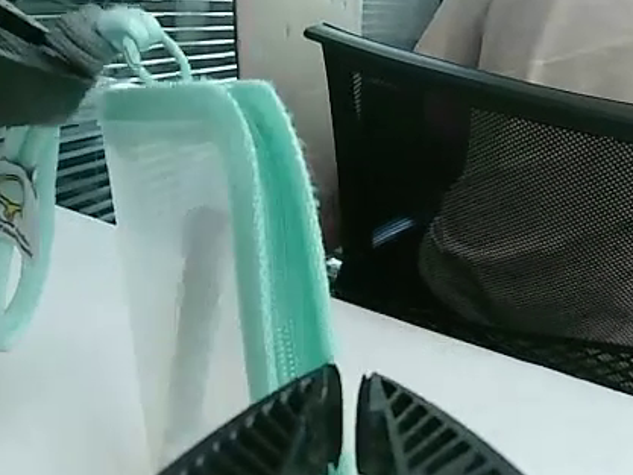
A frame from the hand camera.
Tell me how far it is between the spot at pixel (403, 163) and the spot at pixel (466, 310).
1. 39.0 centimetres 2. 56.5 centimetres 3. 18.6 centimetres 4. 26.9 centimetres
Answer: 3. 18.6 centimetres
Tell me how far it is between the spot at pixel (503, 157) and the spot at pixel (610, 199).
1. 10.5 centimetres 2. 21.4 centimetres 3. 5.1 centimetres
Answer: 1. 10.5 centimetres
Tell me how far it is between the spot at pixel (583, 185) and the spot at pixel (371, 422).
1. 54.1 centimetres 2. 27.2 centimetres
Answer: 1. 54.1 centimetres
